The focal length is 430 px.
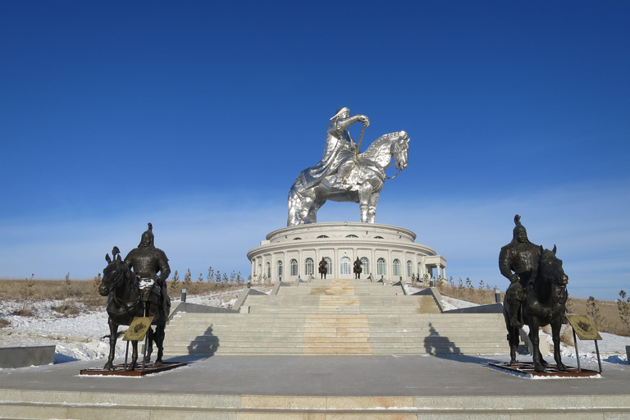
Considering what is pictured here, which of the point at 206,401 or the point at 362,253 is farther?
the point at 362,253

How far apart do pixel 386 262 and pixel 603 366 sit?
30.6 m

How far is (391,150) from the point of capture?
137 ft

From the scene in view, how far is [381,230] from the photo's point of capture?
136ft

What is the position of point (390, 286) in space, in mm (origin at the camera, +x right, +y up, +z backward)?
(4549, -4648, -25938)

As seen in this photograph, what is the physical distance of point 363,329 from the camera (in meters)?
14.6

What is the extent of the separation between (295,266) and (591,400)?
36.1 meters

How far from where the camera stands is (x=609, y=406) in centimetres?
573

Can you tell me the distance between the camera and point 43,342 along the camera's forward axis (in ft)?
46.0

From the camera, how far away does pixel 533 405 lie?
560 centimetres

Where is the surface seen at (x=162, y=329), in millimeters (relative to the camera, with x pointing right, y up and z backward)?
(-3511, -2754, -9875)

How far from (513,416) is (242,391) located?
364 cm

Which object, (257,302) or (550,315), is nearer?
(550,315)

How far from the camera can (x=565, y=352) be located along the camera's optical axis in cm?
1398

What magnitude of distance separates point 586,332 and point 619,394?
8.08 feet

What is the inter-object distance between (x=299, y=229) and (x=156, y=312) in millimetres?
32652

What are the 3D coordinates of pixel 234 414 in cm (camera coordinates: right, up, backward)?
(-101, -256, -536)

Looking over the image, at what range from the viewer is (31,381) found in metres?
7.43

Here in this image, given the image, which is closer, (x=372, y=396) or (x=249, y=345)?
(x=372, y=396)

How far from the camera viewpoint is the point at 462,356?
12609 mm

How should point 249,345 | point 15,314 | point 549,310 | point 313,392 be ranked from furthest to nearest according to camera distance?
1. point 15,314
2. point 249,345
3. point 549,310
4. point 313,392

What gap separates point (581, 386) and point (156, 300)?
797 centimetres

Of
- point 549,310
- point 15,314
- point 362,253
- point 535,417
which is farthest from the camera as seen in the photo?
point 362,253
